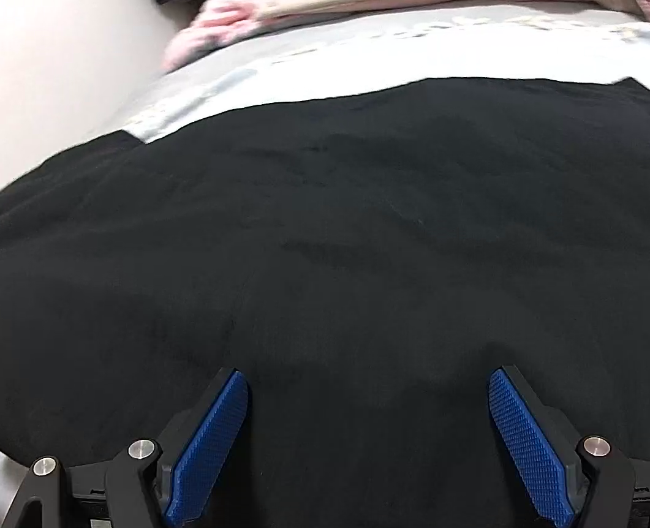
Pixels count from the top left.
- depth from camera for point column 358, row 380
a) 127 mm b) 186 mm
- a)
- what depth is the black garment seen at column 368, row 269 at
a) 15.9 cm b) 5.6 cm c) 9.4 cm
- a)
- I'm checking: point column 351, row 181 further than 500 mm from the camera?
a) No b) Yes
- a)
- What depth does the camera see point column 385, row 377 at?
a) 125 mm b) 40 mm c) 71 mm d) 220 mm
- a)
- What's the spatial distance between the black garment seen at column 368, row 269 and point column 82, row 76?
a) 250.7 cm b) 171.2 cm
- b)
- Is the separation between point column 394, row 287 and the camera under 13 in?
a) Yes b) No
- a)
